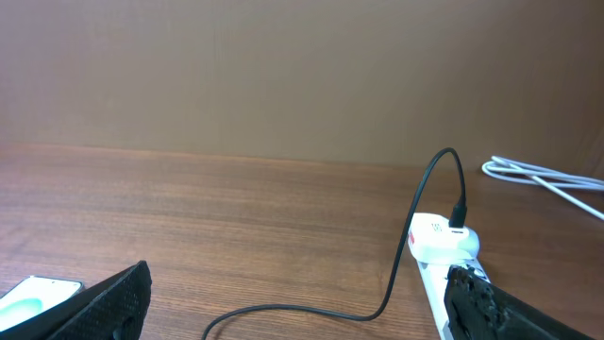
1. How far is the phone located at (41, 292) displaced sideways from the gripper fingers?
Left: 10.3 inches.
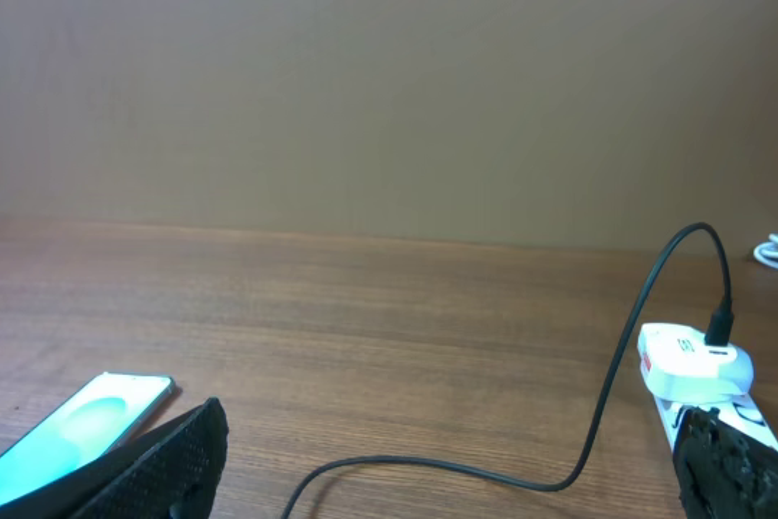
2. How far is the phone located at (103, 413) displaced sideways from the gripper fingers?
Left: 10.1 inches.
